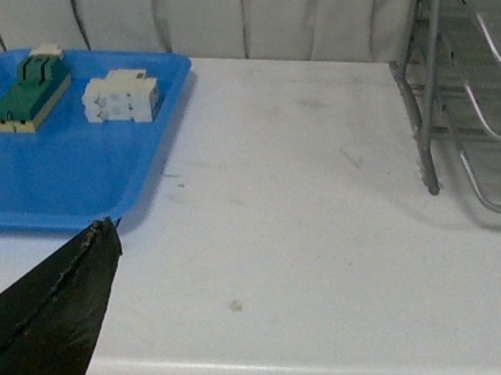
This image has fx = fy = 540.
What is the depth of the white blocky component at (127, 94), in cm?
59.1
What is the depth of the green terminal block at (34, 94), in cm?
62.6
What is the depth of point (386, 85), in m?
0.702
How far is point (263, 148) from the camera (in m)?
0.576
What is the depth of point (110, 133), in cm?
59.1
